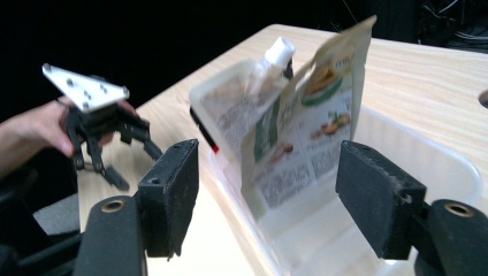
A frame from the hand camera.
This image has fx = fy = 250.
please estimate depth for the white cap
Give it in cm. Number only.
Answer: 20.2
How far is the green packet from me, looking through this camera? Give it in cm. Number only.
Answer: 20.3
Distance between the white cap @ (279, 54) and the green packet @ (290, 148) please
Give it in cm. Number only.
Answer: 7.7
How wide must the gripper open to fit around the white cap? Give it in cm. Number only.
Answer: 1.7
